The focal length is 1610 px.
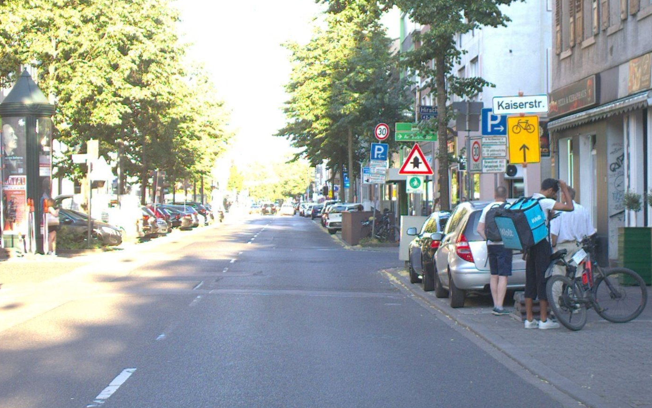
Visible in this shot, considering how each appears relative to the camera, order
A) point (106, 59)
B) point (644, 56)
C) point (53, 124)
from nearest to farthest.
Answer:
point (644, 56)
point (53, 124)
point (106, 59)

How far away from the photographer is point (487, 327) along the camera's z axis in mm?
20317

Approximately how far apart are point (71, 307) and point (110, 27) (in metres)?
26.6

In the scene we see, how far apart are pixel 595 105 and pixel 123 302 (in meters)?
14.8

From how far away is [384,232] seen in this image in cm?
5725

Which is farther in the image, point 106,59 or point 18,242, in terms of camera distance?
point 106,59

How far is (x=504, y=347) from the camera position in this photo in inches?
704

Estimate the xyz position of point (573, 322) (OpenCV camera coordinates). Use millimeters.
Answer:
(2898, 1372, 18877)

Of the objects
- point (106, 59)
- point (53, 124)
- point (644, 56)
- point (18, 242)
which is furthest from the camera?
point (106, 59)

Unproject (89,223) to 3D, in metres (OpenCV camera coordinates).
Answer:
(-7.69, 0.61, 52.18)

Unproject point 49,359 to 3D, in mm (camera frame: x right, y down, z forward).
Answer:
(-2752, 1541, 15950)

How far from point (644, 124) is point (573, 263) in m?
13.4

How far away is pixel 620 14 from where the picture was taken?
34243mm

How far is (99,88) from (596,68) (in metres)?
17.2

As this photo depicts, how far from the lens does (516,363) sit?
16125mm

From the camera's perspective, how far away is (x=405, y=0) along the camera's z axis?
3285 centimetres

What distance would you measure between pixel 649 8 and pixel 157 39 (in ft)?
68.0

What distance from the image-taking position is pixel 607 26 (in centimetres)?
3684

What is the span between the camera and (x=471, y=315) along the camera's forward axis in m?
22.3

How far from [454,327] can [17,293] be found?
10.3 meters

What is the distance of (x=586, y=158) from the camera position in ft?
131

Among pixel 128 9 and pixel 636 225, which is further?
pixel 128 9

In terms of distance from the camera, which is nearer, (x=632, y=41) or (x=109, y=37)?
(x=632, y=41)
